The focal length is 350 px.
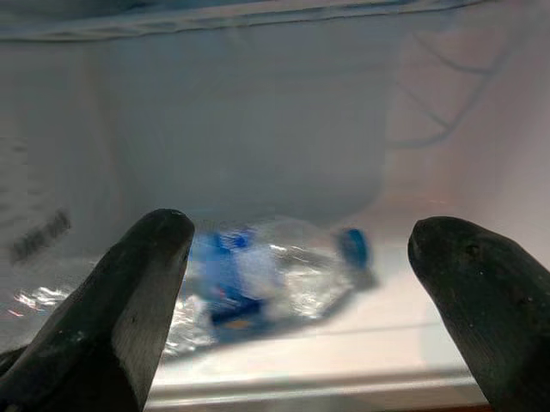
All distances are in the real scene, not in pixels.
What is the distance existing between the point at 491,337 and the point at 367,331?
0.472 feet

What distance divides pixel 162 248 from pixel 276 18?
24.8 cm

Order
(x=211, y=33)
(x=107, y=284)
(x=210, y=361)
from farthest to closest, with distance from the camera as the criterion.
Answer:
(x=211, y=33) > (x=210, y=361) > (x=107, y=284)

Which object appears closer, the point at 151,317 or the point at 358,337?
the point at 151,317

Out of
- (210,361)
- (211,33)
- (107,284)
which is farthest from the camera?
(211,33)

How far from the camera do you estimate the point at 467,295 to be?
0.07m

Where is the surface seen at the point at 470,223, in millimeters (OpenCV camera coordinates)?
(47, 5, 83)

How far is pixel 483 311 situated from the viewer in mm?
71

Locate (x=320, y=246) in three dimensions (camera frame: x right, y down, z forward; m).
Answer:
(0.030, 0.029, 0.228)

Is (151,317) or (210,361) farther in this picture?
(210,361)

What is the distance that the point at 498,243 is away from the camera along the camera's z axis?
0.07 metres

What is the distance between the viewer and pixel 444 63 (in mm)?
275

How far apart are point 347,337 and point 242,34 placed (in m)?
0.25

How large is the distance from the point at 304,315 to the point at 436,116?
211 mm

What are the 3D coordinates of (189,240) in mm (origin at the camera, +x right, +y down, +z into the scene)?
(-24, 11, 98)

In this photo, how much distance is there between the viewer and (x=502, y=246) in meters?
0.07

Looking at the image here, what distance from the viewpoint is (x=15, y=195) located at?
243 millimetres

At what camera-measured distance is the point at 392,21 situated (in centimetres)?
27.3

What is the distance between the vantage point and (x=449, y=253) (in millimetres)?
81

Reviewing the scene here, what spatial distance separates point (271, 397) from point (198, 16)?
24.1cm

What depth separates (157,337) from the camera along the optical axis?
0.242 ft

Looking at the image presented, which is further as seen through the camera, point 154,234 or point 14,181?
point 14,181

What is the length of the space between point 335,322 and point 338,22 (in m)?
0.23
